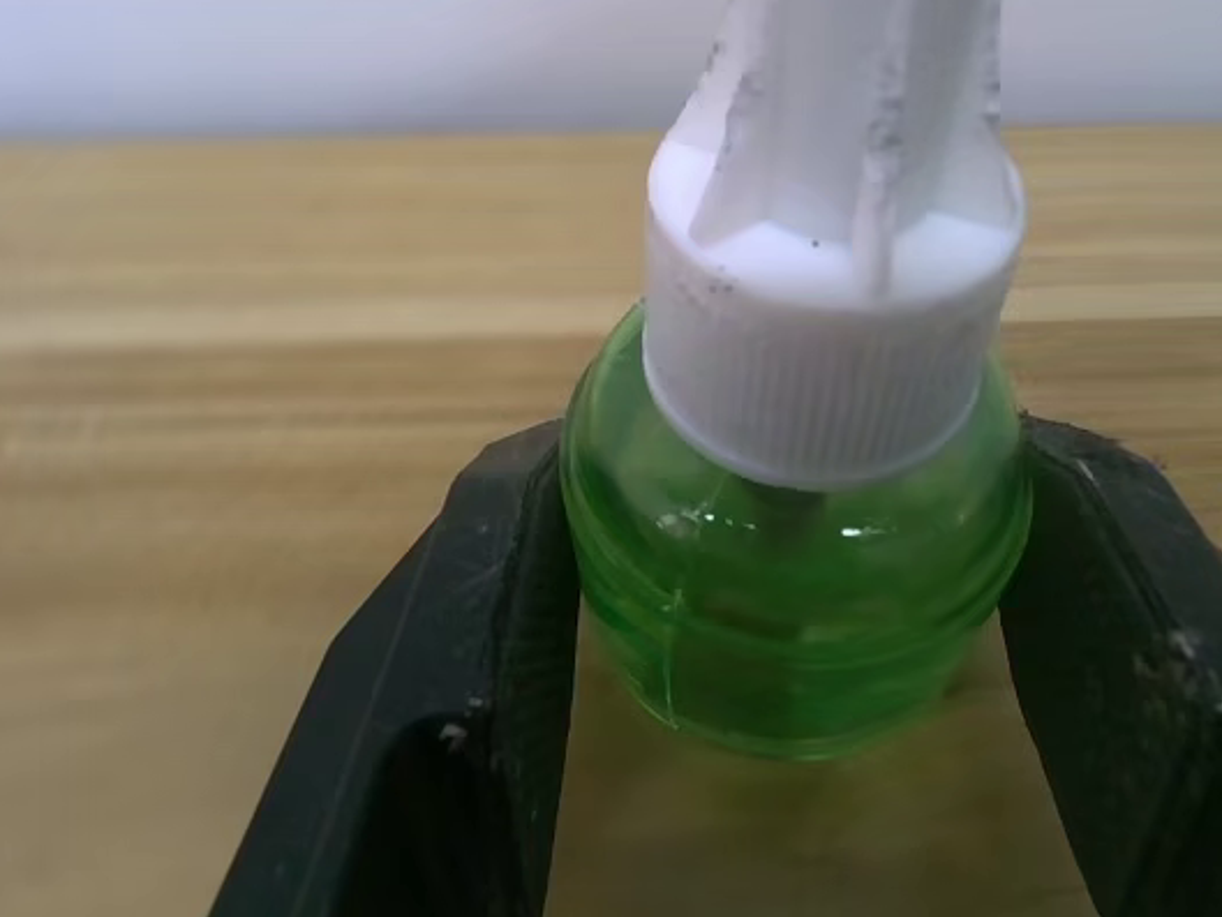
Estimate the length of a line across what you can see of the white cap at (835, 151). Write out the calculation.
True span: about 2.2 cm
Endpoints: (659, 151), (1003, 151)
Span in pixels = 1003 - 659 = 344 px
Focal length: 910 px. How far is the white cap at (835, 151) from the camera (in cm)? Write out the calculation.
Depth = focal length * true span / span in pixels = 910 * 2.2 / 344 = 5.8 cm
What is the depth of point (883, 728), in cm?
8.1
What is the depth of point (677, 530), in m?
0.070
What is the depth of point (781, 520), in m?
0.068
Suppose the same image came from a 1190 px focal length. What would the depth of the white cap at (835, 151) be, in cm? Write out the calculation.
Depth = focal length * true span / span in pixels = 1190 * 2.2 / 344 = 7.6 cm
